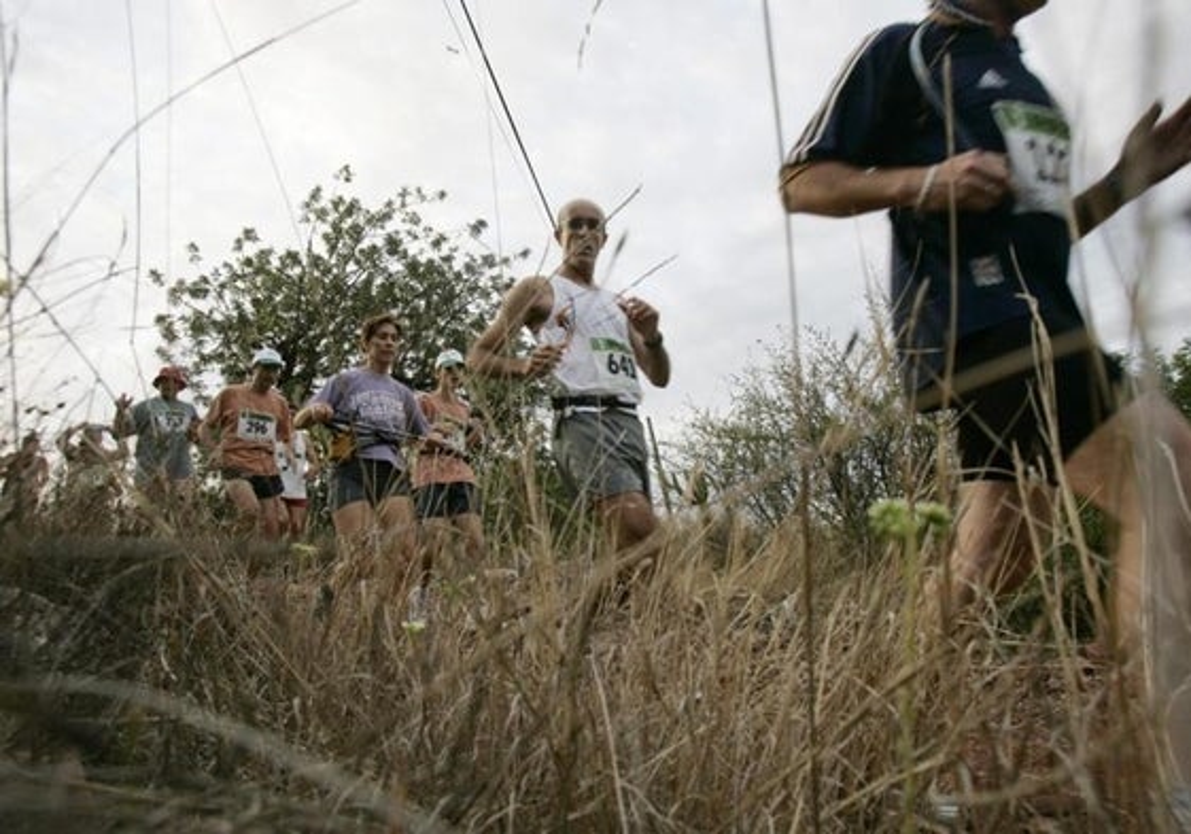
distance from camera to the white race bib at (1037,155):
11 ft.
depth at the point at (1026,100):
11 ft.
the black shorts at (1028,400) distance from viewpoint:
10 ft.
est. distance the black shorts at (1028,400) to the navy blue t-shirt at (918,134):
2 ft.
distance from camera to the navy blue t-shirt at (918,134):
11 ft.
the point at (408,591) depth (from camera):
12 ft.
